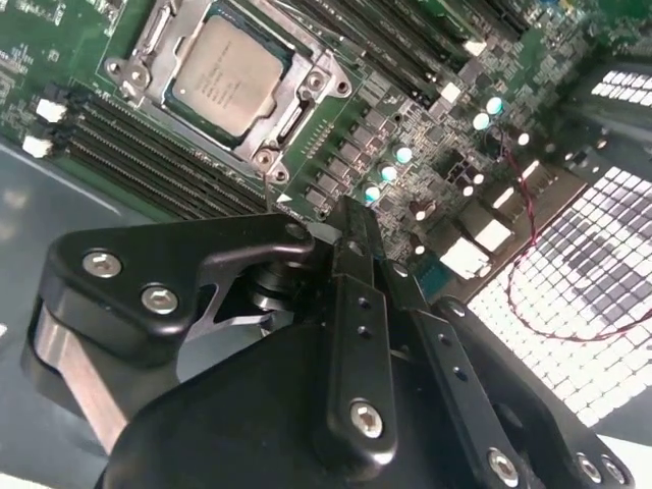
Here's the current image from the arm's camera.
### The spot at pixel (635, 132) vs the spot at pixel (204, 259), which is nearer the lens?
The spot at pixel (204, 259).

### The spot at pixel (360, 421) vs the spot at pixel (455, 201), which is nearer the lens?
The spot at pixel (360, 421).

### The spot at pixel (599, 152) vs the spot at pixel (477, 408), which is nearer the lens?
The spot at pixel (477, 408).

